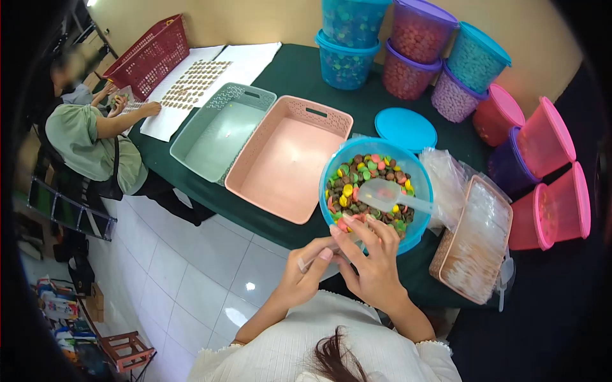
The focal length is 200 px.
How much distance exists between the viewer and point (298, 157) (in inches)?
21.25

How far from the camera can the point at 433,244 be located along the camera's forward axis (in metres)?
0.443

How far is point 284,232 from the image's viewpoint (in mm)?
491

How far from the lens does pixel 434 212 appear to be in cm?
38.8

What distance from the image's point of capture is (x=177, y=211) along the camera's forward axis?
106.6 centimetres

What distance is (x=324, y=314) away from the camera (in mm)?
276

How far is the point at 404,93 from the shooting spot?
0.575 meters

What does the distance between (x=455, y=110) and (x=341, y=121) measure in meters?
0.439

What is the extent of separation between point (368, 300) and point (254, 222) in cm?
36.8

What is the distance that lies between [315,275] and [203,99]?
2.580 ft

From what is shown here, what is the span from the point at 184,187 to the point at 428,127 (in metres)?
0.797

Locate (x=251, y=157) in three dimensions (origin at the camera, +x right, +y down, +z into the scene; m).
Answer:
(-0.162, -0.074, 0.515)

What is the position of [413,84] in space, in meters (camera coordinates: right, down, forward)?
(0.343, -0.336, 0.527)

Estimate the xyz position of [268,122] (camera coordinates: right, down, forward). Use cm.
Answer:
(-11.9, -17.8, 52.5)

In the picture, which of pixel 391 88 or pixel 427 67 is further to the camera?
pixel 391 88

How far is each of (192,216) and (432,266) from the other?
1.374 meters

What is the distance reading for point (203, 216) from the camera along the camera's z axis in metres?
1.220

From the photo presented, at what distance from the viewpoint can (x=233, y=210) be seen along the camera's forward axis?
0.512 meters

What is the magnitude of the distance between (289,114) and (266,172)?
7.92 inches
